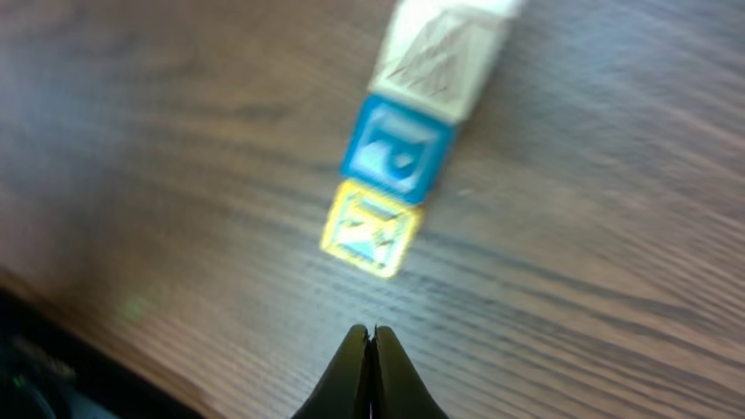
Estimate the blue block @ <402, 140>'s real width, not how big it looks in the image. 1.2 inches
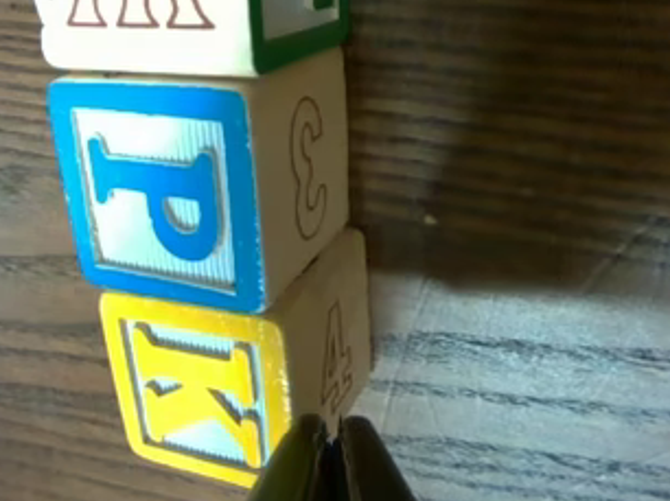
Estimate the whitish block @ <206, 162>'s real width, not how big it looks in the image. 1.6 inches
